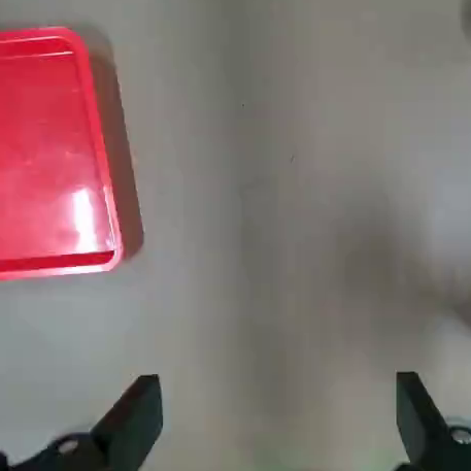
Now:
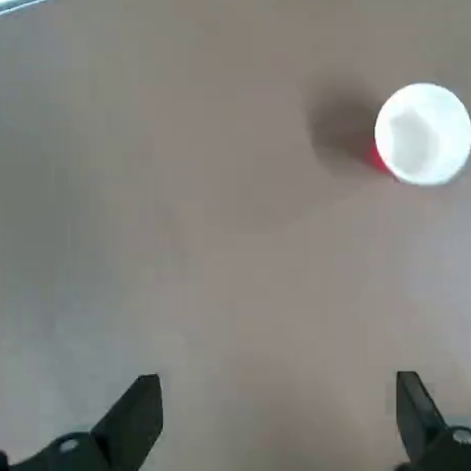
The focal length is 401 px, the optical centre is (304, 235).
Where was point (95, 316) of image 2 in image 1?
[278, 100]
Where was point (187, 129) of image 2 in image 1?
out of view
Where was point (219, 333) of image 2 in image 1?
[362, 133]
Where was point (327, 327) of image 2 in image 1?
[436, 146]
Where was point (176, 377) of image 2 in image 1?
[324, 158]
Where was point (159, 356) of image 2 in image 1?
[316, 139]
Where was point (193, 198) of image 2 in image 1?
[370, 29]
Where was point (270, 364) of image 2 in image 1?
[391, 163]
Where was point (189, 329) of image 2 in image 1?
[342, 125]
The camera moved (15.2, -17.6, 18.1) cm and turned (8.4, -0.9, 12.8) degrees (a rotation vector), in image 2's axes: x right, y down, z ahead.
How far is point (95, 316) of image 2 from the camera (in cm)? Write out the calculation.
In image 1: (278, 100)
Lens distortion: small
With the camera's turn undone = (278, 100) rotated by (-8.4, 0.9, -12.8) degrees = (263, 170)
Parallax in x = 263 - 95 = 168 px
Pixels from centre = 263 - 304 = -41 px
Depth = (focal length * move right - pixels from centre * move ahead) / parallax = (401 * 15.2 - (-41) * 18.1) / 168 = (6095.2 - (-742.1)) / 168 = 6837.3 / 168 = 40.7 cm
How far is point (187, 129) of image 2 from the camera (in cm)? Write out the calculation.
In image 1: out of view, so can't triangulate
Depth ≈ 38.8 cm
